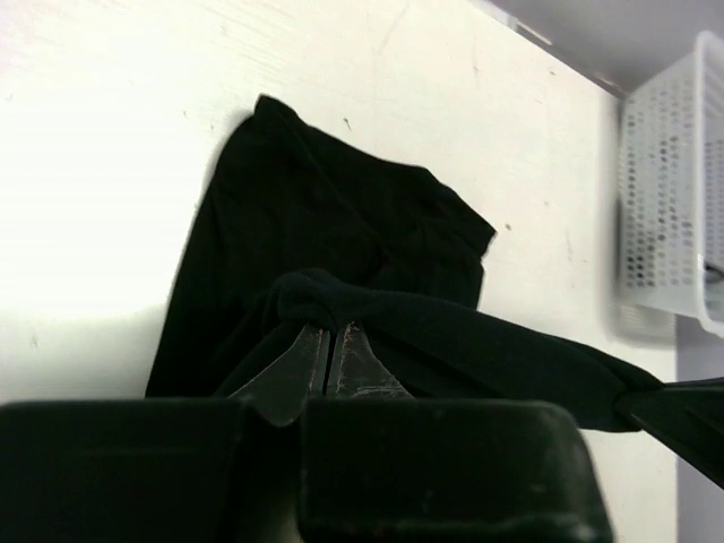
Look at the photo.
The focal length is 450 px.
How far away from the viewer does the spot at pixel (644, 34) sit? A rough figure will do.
21 inches from the camera.

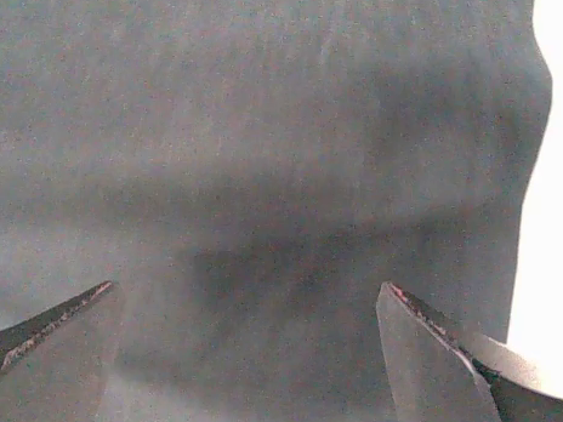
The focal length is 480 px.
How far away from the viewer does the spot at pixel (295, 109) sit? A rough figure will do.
7 inches from the camera.

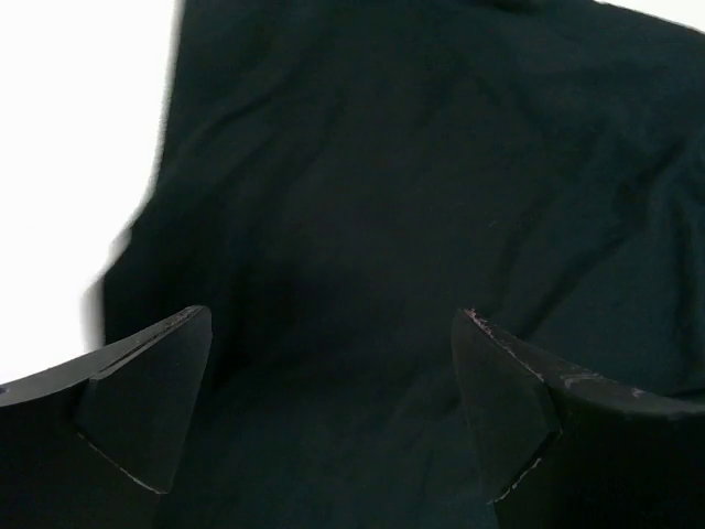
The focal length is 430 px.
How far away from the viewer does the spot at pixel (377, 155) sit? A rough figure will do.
10 inches from the camera.

